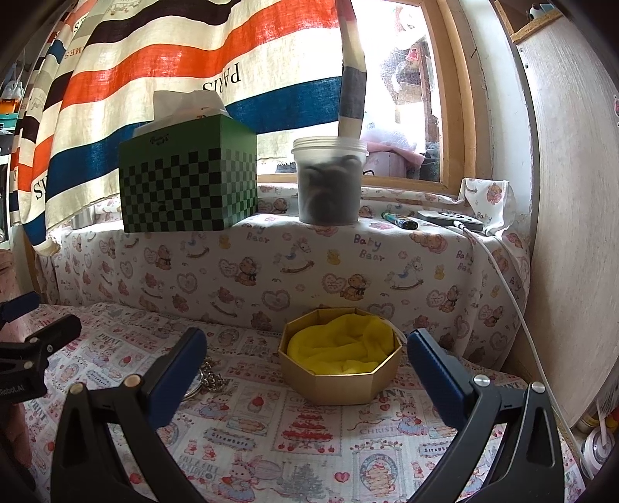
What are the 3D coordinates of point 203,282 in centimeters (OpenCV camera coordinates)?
(-14.0, 2.9, 29.6)

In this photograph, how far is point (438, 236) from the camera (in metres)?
0.241

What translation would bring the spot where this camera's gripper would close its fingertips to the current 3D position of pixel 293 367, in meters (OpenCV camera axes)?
(-0.015, 0.059, 0.068)

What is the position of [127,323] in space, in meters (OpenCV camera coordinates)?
(-0.278, 0.096, 0.277)

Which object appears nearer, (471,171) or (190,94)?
(190,94)

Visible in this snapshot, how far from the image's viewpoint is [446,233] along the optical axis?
0.796 ft

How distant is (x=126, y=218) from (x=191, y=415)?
0.867ft

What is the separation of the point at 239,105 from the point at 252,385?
0.376m

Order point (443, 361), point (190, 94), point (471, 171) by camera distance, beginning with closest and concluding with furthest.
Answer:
point (443, 361)
point (190, 94)
point (471, 171)

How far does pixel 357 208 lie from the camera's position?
28.2 cm

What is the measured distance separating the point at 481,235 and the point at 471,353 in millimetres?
182

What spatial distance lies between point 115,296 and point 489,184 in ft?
2.155

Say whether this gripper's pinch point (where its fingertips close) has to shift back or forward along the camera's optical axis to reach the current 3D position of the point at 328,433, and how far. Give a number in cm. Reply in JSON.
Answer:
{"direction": "forward", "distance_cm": 2.5}

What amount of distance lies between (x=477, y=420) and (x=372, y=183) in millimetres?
380

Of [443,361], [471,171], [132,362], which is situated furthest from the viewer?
[471,171]

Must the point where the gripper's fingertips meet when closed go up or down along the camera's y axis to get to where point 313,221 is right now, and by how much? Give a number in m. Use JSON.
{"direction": "up", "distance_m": 0.082}

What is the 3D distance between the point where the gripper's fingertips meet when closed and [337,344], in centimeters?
14.5

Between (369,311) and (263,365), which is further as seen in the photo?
(369,311)

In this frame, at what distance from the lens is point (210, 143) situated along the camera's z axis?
21.5 centimetres

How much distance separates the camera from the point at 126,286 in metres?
0.315

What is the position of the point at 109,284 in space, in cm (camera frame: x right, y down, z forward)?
(-36.7, 4.4, 32.3)

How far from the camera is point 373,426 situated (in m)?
0.156

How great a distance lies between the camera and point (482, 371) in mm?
220

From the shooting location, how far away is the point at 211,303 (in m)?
0.306

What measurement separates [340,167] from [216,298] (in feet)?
0.754

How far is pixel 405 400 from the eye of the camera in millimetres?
180
